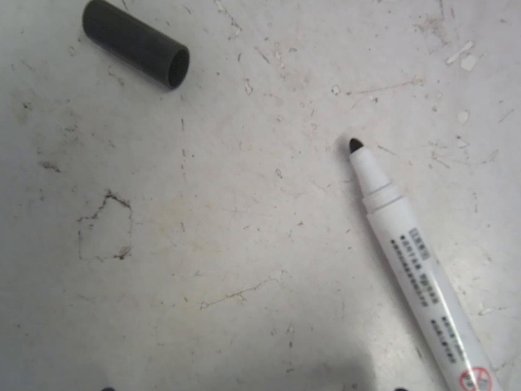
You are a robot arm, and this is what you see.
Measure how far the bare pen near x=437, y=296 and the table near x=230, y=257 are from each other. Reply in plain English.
Straight-line distance, the bare pen to the table: 2.8 in.
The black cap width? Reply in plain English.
The estimated width of the black cap is 0.5 in.
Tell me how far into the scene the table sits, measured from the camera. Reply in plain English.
Seen from the camera, the table lies at a depth of 4.3 in.
